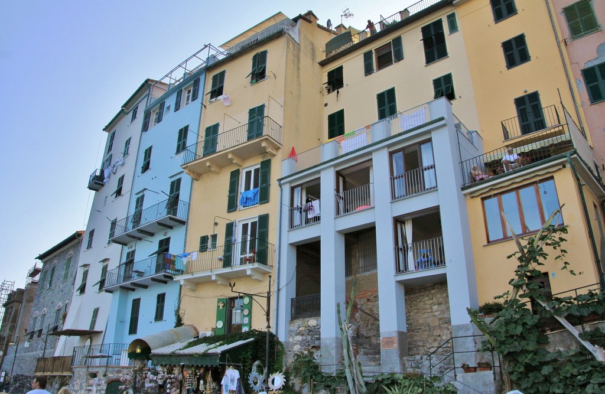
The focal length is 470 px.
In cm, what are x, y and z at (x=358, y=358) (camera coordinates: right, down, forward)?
(195, 567, 1662)

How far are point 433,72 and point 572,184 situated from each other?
893 centimetres

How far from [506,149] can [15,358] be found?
1544 inches

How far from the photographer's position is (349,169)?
18.7 m

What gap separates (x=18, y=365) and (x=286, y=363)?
29.6 meters

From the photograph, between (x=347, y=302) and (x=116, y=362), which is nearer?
(x=347, y=302)

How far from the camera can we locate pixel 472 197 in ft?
49.2

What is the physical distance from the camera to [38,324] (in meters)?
34.8

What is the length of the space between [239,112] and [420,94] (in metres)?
8.70

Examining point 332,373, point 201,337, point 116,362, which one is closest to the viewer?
point 332,373

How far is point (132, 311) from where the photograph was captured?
2395 centimetres

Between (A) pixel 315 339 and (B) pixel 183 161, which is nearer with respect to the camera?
(A) pixel 315 339

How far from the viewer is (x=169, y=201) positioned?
80.3ft

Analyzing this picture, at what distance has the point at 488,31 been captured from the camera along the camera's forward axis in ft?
63.1

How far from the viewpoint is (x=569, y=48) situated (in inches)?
673

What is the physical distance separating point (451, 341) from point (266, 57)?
15.9 m

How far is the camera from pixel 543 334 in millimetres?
11070

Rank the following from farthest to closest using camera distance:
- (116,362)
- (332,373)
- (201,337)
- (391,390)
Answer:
1. (116,362)
2. (201,337)
3. (332,373)
4. (391,390)

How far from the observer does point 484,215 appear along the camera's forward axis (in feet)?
47.9

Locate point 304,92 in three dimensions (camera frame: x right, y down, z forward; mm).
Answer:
(101, -5131, 23297)

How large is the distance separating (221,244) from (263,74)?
8.62m

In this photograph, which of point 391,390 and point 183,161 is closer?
point 391,390

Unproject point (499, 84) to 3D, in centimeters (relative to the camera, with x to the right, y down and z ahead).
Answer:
(755, -433, 1820)
